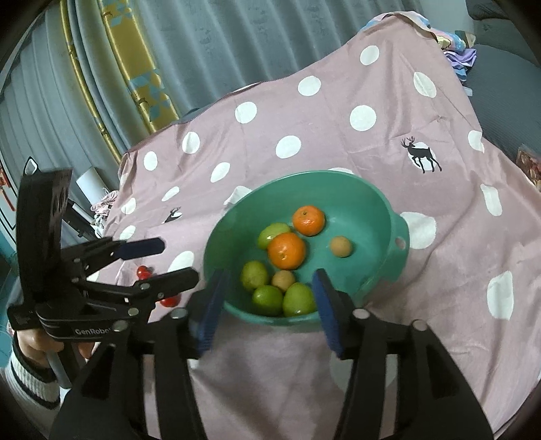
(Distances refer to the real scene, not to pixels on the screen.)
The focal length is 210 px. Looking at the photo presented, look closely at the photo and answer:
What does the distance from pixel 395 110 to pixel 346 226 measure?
31.2 centimetres

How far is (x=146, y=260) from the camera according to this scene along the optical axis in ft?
1.26

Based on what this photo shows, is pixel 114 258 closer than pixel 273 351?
Yes

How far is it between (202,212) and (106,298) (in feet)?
1.20

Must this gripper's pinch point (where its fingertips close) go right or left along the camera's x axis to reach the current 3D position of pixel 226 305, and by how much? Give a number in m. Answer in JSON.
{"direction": "left", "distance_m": 0.039}

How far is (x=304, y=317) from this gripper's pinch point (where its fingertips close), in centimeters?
3.8

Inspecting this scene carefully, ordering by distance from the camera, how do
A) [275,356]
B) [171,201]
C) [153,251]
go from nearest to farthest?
[275,356] → [153,251] → [171,201]

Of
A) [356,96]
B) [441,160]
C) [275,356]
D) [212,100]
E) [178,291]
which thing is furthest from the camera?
[212,100]

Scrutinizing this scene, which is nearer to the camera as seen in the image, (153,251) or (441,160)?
(153,251)

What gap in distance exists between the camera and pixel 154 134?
61.1 cm

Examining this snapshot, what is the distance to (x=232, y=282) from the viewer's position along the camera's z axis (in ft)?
0.77

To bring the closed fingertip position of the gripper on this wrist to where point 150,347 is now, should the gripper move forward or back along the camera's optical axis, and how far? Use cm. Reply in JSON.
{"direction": "back", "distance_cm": 6.9}

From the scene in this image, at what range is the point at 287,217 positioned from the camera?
305mm

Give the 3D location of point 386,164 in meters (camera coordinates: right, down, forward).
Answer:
(0.224, -0.110, 0.349)

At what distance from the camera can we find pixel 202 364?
16.4 cm

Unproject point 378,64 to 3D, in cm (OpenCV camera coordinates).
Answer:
(25.9, -38.1, 34.7)

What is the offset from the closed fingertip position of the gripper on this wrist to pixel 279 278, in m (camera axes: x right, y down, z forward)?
(0.008, 0.028, 0.098)

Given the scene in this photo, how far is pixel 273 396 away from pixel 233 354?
0.204 feet

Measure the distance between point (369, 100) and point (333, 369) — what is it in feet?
1.69

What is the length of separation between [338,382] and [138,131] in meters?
1.30

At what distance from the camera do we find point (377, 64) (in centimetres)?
34.8

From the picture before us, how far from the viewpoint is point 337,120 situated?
44.2 centimetres

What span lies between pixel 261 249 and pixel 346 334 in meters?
0.22

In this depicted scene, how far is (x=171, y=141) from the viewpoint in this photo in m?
0.59

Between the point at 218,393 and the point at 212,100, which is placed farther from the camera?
the point at 212,100

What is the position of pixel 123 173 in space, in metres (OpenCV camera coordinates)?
(-0.584, -0.187, 0.648)

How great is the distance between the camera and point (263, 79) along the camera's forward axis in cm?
83.6
